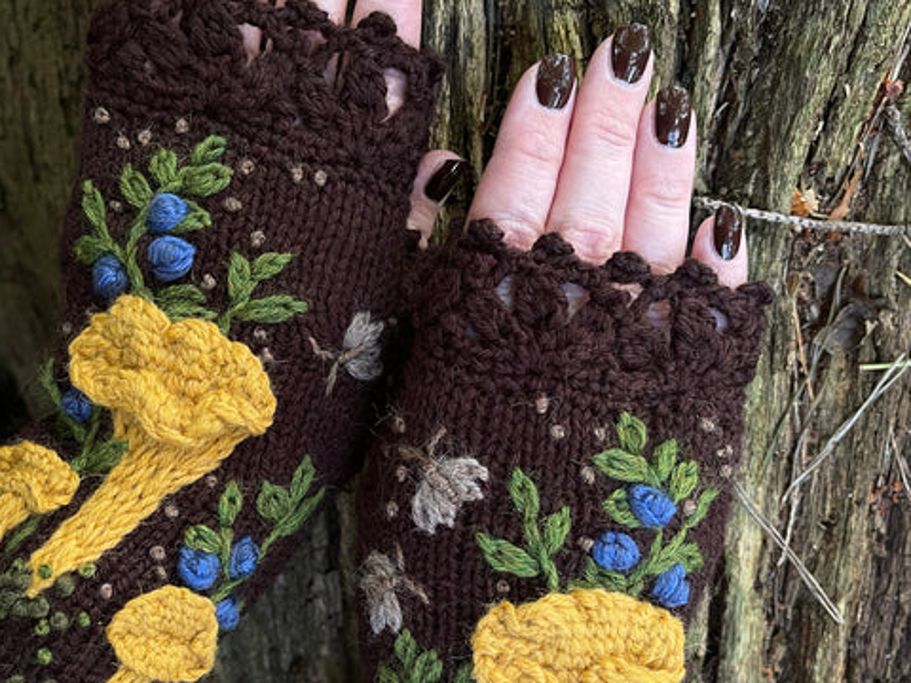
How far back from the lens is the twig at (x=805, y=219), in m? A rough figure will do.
The depth is 0.44 m.
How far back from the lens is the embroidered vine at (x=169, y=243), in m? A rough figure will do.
The depth is 0.41 m.
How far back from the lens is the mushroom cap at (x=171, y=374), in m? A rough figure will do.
The depth is 0.40 m.
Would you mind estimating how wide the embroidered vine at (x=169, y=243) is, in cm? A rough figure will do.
Just about 4 cm.
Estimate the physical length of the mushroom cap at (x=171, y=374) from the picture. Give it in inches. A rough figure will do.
Somewhere around 2 in.
